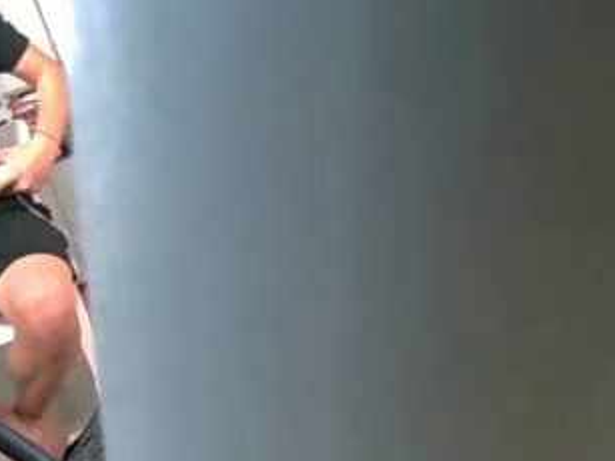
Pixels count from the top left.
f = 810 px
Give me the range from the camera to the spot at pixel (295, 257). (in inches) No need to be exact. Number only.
2
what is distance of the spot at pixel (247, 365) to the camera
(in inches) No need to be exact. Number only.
2
